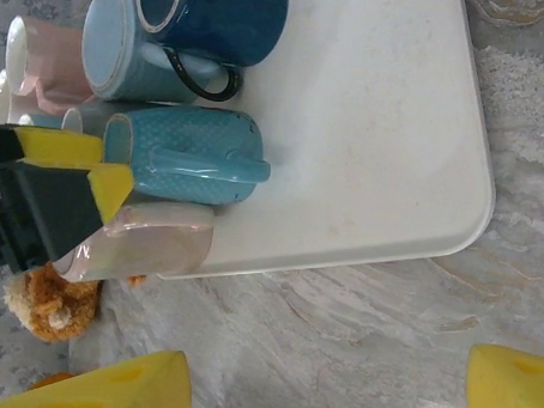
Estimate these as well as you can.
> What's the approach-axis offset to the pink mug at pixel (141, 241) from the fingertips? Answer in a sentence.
The fingertips would draw even with the pink mug at pixel (141, 241) after a forward move of 26.2 centimetres.
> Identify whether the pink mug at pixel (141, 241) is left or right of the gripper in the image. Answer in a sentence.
With the gripper as reference, the pink mug at pixel (141, 241) sits to the left.
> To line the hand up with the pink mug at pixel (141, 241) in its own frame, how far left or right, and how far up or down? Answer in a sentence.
The sideways and vertical offset from the gripper's axis to the pink mug at pixel (141, 241) is 14.9 centimetres left and 12.8 centimetres down.
